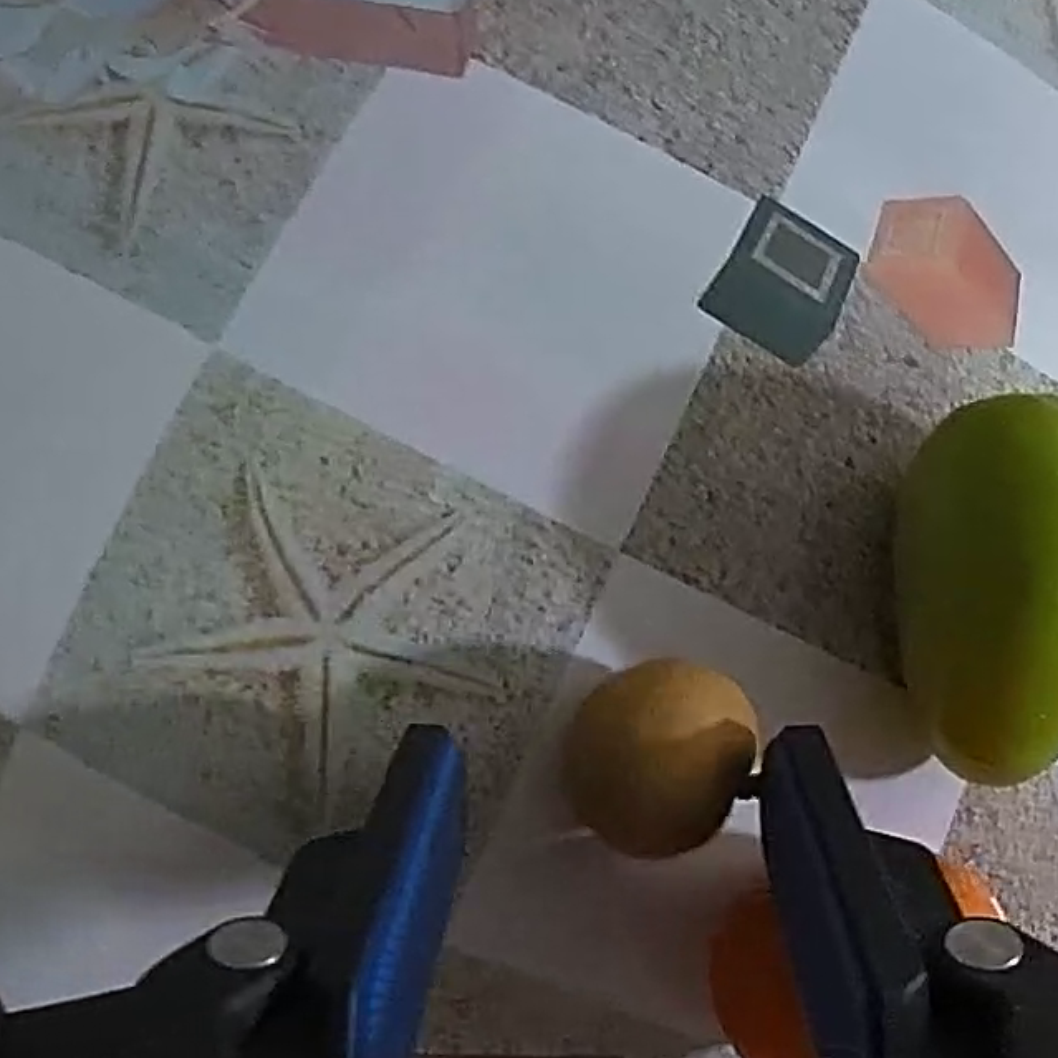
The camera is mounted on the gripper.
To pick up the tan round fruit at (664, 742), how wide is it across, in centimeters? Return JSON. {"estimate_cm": 2.2}
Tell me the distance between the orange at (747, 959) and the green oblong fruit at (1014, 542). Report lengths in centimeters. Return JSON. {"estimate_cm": 6.2}
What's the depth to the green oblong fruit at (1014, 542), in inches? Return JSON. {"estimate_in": 4.8}
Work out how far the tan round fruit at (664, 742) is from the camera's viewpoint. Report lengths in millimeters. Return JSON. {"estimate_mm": 118}
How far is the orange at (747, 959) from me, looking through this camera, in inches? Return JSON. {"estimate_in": 4.5}
